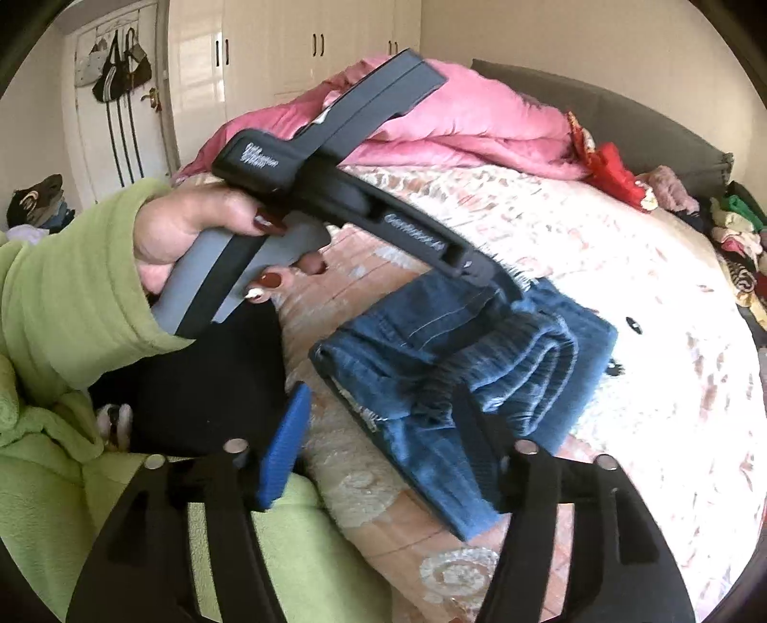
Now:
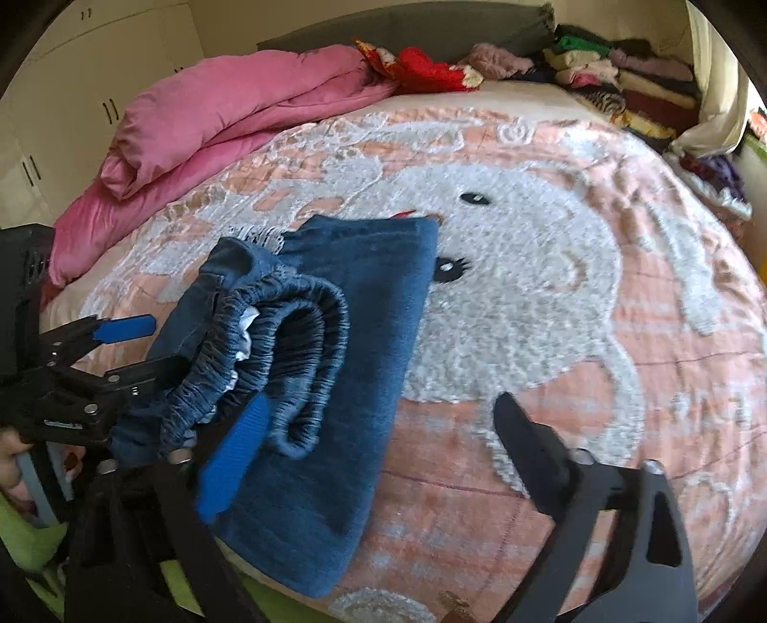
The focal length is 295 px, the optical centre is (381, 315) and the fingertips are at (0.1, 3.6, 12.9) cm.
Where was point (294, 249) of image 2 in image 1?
[534, 297]
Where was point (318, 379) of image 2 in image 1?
[548, 396]
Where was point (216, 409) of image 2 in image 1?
[491, 381]
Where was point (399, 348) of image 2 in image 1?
[581, 401]
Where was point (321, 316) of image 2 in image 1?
[557, 357]
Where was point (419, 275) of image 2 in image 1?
[603, 363]
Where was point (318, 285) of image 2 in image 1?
[573, 341]
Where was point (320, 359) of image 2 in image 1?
[548, 383]
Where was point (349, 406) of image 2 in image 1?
[547, 420]
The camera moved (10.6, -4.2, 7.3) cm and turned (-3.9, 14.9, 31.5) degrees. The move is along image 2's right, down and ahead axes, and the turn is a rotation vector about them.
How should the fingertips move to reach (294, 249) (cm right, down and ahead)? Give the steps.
Same point in image 1: (534, 297)
Lens distortion: too large to triangulate
Depth by eye ≈ 20.0 cm
Right of the camera ≈ -6.2 cm
Down from the camera ≈ -4.7 cm
From the fingertips = (right, down, depth) - fingertips = (-6.2, -4.7, 20.0) - (0.1, 3.6, 12.9) = (-6.3, -8.3, 7.1) cm
Between the fingers? no
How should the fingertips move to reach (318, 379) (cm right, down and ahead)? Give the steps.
Same point in image 1: (548, 396)
Lens distortion: too large to triangulate
Depth by eye ≈ 13.2 cm
Right of the camera ≈ -2.9 cm
Down from the camera ≈ 3.0 cm
From the fingertips = (right, down, depth) - fingertips = (-2.9, 3.0, 13.2) - (0.1, 3.6, 12.9) = (-3.0, -0.6, 0.3) cm
Between the fingers? maybe
